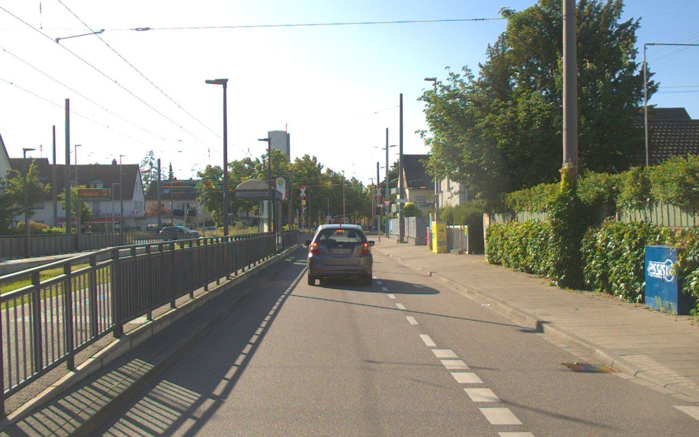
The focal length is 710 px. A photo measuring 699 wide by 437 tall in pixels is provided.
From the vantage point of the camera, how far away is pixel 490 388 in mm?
6647

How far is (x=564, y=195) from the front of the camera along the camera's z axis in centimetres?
1565

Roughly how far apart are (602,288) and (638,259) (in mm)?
1851

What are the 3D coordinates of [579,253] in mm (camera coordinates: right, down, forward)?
(4964, 708, 15417)

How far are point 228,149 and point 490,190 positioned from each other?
37.0 ft

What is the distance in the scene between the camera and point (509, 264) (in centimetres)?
2274

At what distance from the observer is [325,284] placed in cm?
1857

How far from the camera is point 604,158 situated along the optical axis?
2332 cm

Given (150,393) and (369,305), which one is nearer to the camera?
(150,393)

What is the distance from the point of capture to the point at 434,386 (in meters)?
6.82

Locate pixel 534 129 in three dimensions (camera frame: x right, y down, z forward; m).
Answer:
(5.97, -2.75, 23.09)

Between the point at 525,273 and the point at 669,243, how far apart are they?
7.73m

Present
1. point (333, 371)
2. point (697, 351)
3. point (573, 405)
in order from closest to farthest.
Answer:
1. point (573, 405)
2. point (333, 371)
3. point (697, 351)

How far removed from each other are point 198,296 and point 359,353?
5013 millimetres

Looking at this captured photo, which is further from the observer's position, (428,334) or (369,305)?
(369,305)

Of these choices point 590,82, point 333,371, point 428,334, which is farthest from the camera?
point 590,82

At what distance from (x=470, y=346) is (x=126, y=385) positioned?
448 cm

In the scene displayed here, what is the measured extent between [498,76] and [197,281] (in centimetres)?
1618

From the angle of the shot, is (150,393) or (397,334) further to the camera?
(397,334)

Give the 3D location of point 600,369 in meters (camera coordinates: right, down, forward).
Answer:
(2.70, 1.55, 7.67)

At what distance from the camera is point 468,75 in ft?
87.4

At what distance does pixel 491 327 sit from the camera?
35.5ft

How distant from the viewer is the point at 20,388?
17.7 feet
